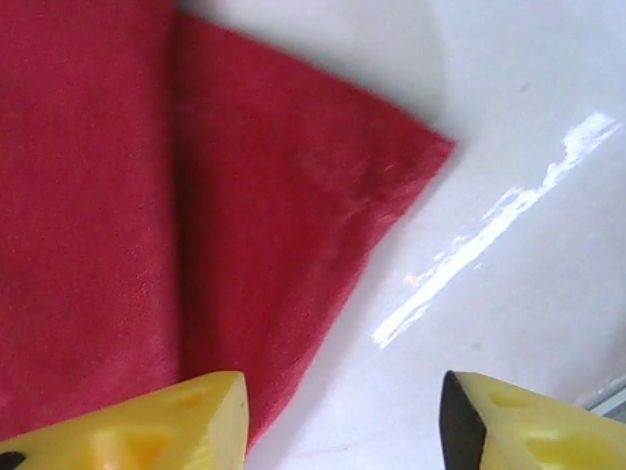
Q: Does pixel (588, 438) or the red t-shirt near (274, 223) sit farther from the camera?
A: the red t-shirt near (274, 223)
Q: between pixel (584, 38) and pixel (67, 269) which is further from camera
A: pixel (67, 269)
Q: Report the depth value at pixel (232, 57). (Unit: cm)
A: 12.4cm
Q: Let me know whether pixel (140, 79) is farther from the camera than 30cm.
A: no
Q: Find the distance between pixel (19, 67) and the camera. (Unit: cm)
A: 14.1cm
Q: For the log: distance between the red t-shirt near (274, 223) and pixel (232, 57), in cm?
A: 4.3cm
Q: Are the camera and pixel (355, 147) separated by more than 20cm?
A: no
